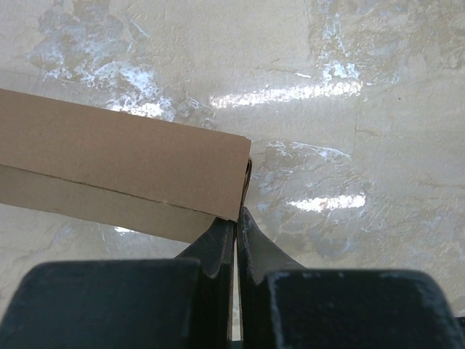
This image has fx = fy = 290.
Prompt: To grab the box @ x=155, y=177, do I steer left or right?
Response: left

